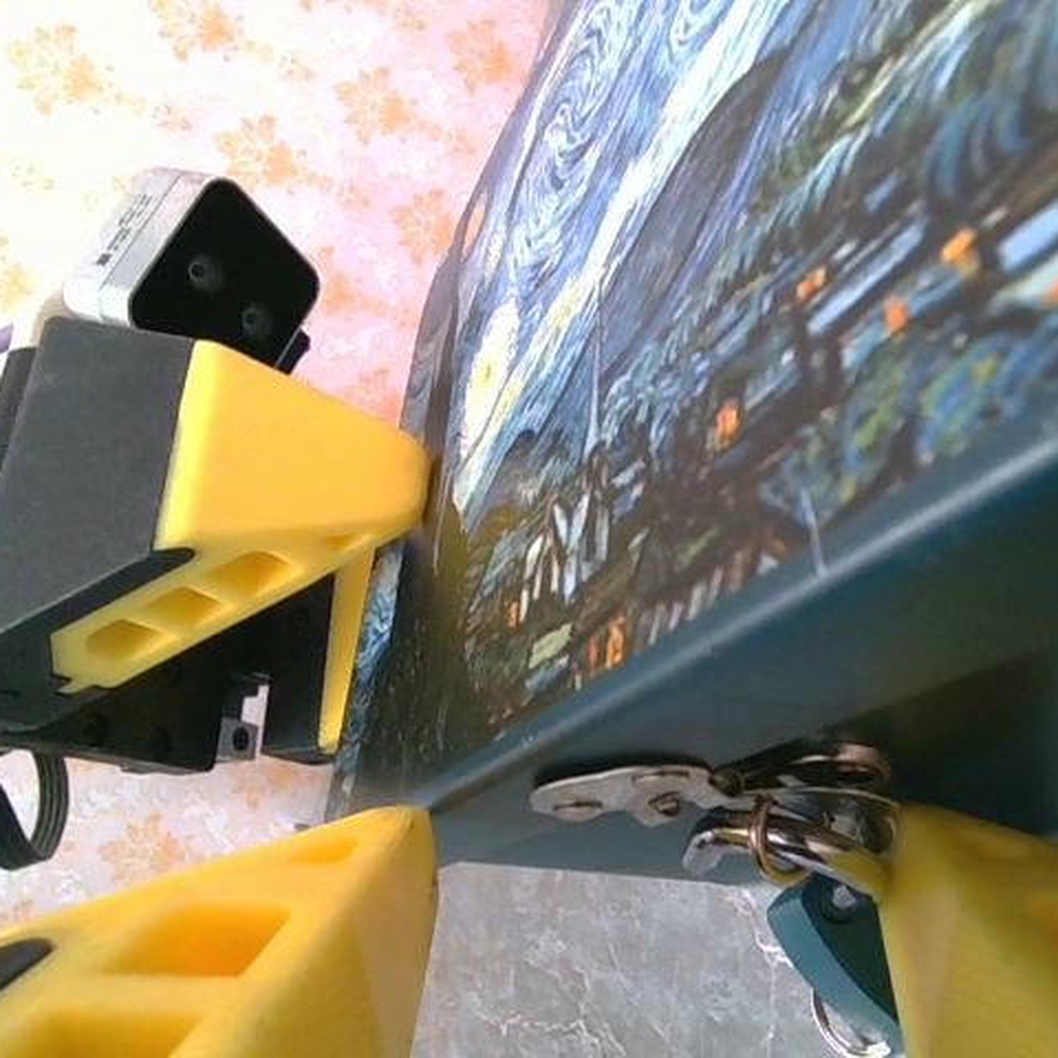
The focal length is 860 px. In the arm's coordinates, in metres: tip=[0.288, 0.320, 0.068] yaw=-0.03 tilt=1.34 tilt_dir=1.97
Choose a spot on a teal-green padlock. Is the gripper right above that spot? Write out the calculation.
Teal-green padlock: pixel (825, 953)
Spot straight below the gripper: (656, 845)
Gap right in the picture: about -0.008 m (measured in the arm's xy plane; from this camera angle, the point appears right of the landing spot)
Gap up in the picture: about -0.007 m
Picture right, in the arm's axes = (cos(yaw), sin(yaw)) = (cos(-0.03), sin(-0.03)) = (1.000, -0.030)
Picture up, in the arm's axes = (-sin(yaw), cos(yaw)) = (0.030, 1.000)
Move = gap right * picture right + gap up * picture up = -0.008 * (1.000, -0.030) + (-0.007) * (0.030, 1.000) = (-0.008, -0.007) m
New position = tip + move = (0.288, 0.320) + (-0.008, -0.007) = (0.280, 0.313) m
Length of the move = sqrt((-0.008)^2 + (-0.007)^2) = 0.011 m
Lined up (within 0.02 m)? 0.011 < 0.02, so yes
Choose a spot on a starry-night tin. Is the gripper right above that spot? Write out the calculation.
Starry-night tin: pixel (867, 243)
Spot straight below the gripper: (656, 845)
Gap right in the picture: about 0.064 m
Gap up in the picture: about 0.013 m
Picture right, in the arm's axes = (cos(yaw), sin(yaw)) = (cos(-0.03), sin(-0.03)) = (1.000, -0.030)
Picture up, in the arm's axes = (-sin(yaw), cos(yaw)) = (0.030, 1.000)
Move = gap right * picture right + gap up * picture up = 0.064 * (1.000, -0.030) + 0.013 * (0.030, 1.000) = (0.064, 0.011) m
New position = tip + move = (0.288, 0.320) + (0.064, 0.011) = (0.352, 0.331) m
Length of the move = sqrt(0.064^2 + 0.011^2) = 0.065 m
Lined up (within 0.02 m)? 0.065 >= 0.02, so no
